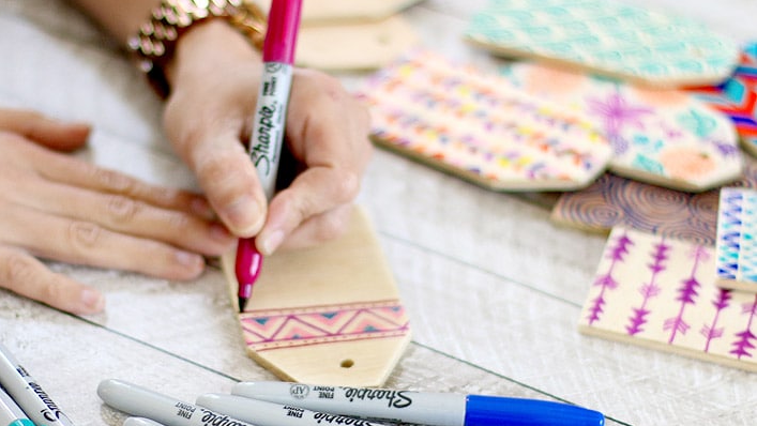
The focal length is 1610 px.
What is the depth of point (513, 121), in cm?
73.8
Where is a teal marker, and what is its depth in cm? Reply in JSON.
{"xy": [8, 416], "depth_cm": 55.4}
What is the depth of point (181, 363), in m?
0.603
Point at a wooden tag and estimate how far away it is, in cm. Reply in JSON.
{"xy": [601, 36], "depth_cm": 79.8}
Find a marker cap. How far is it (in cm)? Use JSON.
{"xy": [531, 420], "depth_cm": 56.6}
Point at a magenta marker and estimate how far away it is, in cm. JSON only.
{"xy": [273, 97], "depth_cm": 62.7}
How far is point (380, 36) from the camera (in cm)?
80.9
